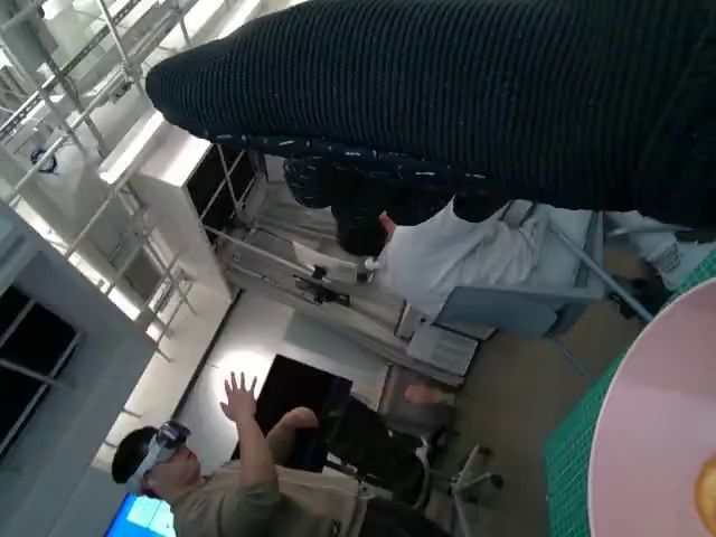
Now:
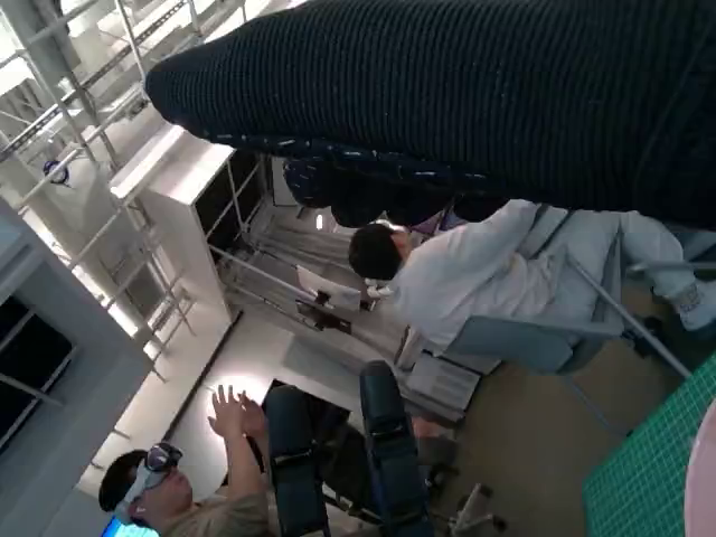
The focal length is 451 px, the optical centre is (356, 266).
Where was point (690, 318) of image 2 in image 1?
[671, 278]
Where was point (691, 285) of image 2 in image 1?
[673, 246]
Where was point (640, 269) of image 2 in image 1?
[623, 232]
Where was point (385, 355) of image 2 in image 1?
[384, 325]
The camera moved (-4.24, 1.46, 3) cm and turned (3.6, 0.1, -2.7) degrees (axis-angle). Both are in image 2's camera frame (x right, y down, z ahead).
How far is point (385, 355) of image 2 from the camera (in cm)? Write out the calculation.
Match in image 1: (384, 325)
Lens distortion: small
Corrected for the turn = (384, 325) rotated by (-3.6, -0.1, 2.7) degrees = (380, 355)
Shift in x = 380 - 385 = -5 px, too small to triangulate
Estimated depth ~ 462.1 cm
